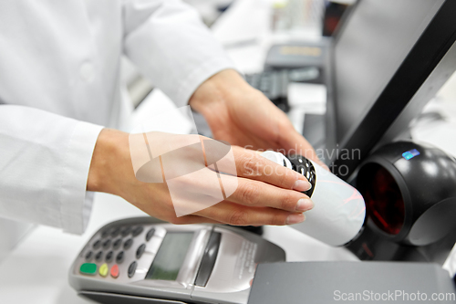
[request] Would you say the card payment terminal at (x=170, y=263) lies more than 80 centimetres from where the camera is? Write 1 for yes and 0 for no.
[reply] 0
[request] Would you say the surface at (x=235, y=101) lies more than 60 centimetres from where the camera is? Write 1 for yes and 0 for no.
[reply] 0
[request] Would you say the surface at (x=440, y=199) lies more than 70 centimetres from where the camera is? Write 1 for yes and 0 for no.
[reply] 0
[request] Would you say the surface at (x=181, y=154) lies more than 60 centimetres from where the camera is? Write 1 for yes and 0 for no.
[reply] 0
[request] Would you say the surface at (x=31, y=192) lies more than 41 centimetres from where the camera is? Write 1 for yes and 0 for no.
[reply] 0
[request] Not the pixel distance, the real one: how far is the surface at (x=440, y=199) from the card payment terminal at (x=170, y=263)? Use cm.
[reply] ~21.6 centimetres
